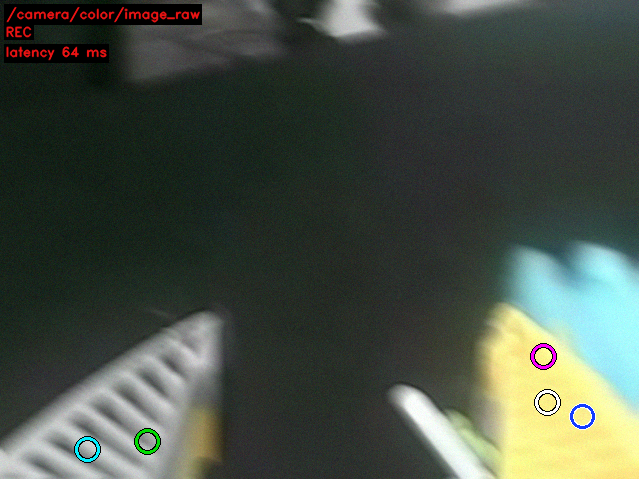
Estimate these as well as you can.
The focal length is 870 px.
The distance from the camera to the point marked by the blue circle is 10.9 centimetres.
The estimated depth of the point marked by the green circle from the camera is 10.3 centimetres.
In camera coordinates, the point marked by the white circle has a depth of 11.2 centimetres.
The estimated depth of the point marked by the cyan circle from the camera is 9.9 centimetres.
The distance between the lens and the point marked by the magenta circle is 12.0 centimetres.
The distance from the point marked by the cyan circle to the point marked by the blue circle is 5.9 centimetres.
